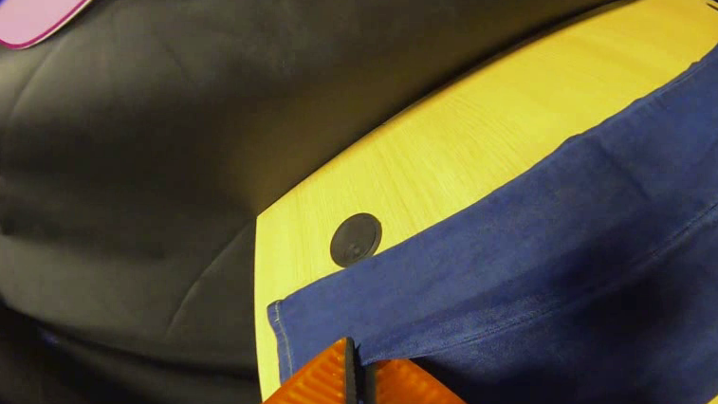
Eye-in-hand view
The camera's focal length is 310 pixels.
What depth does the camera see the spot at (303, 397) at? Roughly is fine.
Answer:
8 cm from the camera.
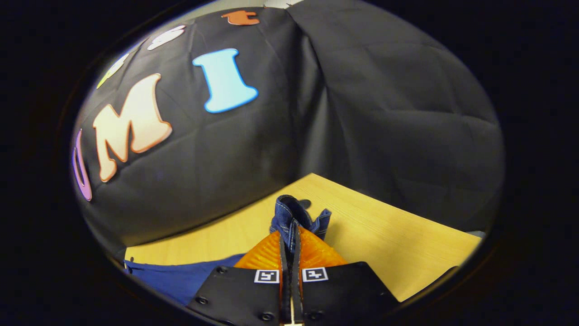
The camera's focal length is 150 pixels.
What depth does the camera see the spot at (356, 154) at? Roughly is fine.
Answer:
69 cm from the camera.
